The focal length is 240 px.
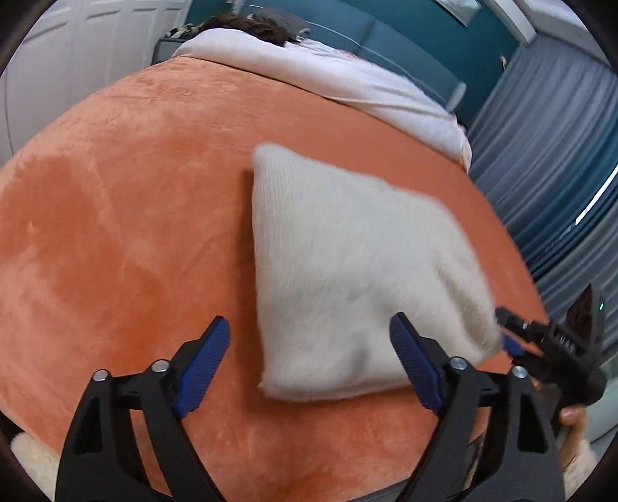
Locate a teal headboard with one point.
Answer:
[406,46]

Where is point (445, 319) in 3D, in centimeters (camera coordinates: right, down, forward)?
(12.8, 6.3, 18.7)

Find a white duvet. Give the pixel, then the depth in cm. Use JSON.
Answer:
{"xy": [328, 73], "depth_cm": 73.3}

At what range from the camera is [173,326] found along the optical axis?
0.513 feet

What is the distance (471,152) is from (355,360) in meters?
1.747

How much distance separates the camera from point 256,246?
0.196m

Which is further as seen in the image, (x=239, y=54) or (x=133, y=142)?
(x=239, y=54)

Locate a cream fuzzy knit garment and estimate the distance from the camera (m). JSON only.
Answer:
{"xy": [348, 270], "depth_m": 0.179}

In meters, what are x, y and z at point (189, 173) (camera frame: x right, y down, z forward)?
(-0.147, -0.097, 0.258)

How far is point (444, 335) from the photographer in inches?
7.10

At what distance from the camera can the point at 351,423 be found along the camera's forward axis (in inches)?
6.56

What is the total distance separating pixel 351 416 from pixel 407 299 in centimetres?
11.5

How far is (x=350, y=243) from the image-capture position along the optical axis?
19.7 cm

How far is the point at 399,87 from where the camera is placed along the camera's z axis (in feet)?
3.103

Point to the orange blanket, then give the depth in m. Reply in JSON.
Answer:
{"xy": [135, 193], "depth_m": 0.206}

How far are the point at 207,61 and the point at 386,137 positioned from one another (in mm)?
745

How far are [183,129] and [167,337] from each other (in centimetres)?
32.1

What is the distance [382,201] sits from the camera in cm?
26.0

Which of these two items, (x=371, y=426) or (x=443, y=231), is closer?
(x=371, y=426)

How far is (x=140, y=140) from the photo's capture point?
25.2 centimetres

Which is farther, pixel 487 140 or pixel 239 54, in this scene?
pixel 487 140
